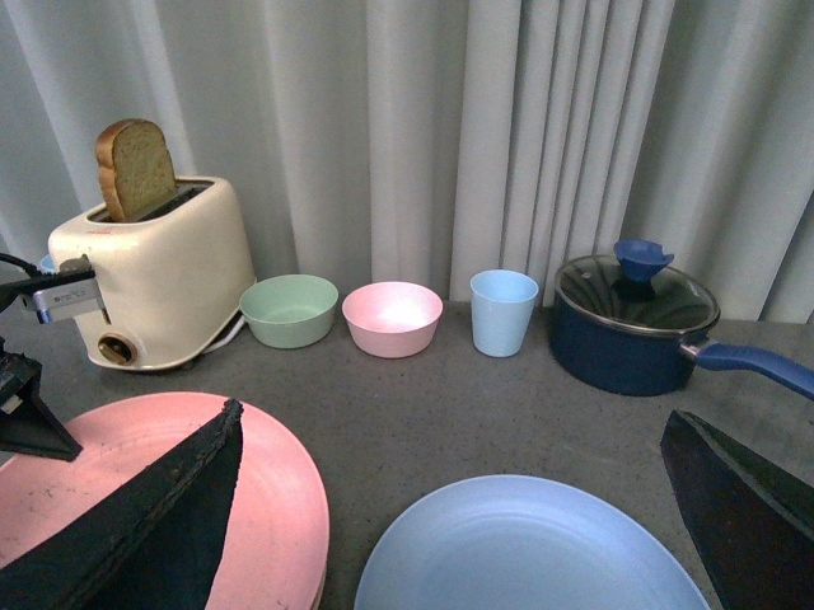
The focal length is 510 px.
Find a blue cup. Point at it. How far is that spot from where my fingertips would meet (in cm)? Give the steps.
Where the fingertips would meet: at (447, 424), depth ≈ 10.0 cm
Blue cup: at (505, 311), depth ≈ 53.6 cm
Ahead = object depth - fingertip depth = 53.6 - 10.0 = 43.6 cm
Right of the fingertips ≈ 9.6 cm
Down from the fingertips ≈ -2.2 cm
Total distance = √(ahead² + right² + down²) = √(43.6² + 9.6² + (-2.2)²) = 44.7 cm
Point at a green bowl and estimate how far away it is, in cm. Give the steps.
Position in the image: (289, 309)
Edge pixels: (242, 311), (335, 311)
Size in the image = 335 - 242 = 93 px
Actual size ≈ 10.9 cm
Distance from the camera = focal length × actual size / size in the image = 510 × 10.9 / 93 = 59.8 cm
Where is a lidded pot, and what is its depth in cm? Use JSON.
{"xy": [632, 333], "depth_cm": 48.0}
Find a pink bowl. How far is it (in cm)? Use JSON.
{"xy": [392, 317], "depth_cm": 63.1}
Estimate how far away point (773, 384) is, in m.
0.54
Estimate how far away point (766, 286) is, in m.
0.62
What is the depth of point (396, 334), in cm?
54.5
